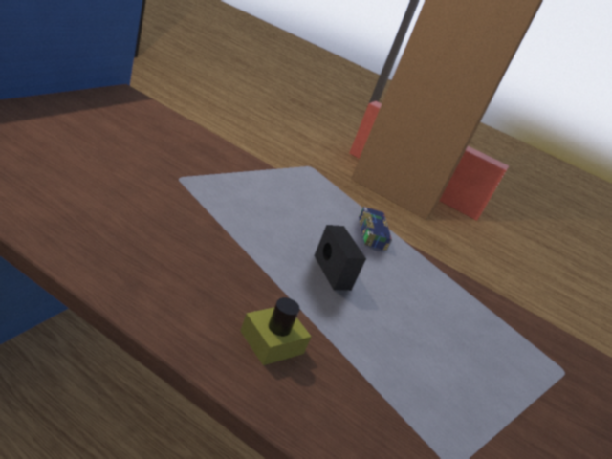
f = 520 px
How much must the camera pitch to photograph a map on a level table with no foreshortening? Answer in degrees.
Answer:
60°
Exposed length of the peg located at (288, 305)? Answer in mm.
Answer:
37 mm
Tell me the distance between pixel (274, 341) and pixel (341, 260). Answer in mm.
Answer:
206 mm
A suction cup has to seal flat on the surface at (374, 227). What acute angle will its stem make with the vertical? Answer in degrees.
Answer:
0°
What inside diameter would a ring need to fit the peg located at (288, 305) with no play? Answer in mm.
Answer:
30 mm
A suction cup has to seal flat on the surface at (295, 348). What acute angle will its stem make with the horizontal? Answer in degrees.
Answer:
0°
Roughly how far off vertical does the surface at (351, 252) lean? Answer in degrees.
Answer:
89°
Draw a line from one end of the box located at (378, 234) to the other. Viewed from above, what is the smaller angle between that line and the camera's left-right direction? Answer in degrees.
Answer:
89°
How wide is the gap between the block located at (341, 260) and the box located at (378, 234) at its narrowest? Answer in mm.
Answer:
95 mm
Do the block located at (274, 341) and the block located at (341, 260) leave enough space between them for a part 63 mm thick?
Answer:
yes
